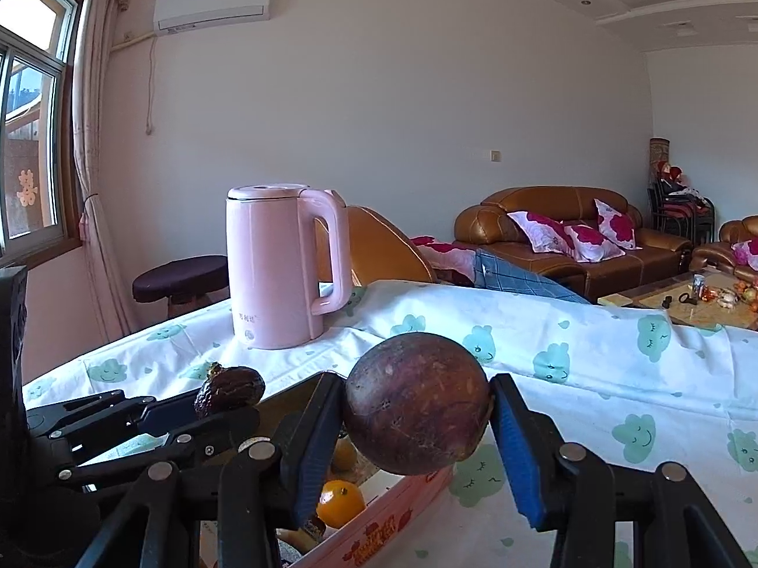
Would shifting the round brown-purple passion fruit near <417, 421> a little to the left in the picture bring it closer to the wrinkled fruit near <230, 390> there? Yes.
If the arm must stay on the far side of the round brown-purple passion fruit near <417, 421> from the wrinkled fruit near <230, 390>, which side of the round brown-purple passion fruit near <417, 421> should it be on, right or left? Right.
Assuming the round brown-purple passion fruit near <417, 421> and the wrinkled fruit near <230, 390> were identical in real size, which would cover fewer pixels, the wrinkled fruit near <230, 390> or the round brown-purple passion fruit near <417, 421>? The wrinkled fruit.
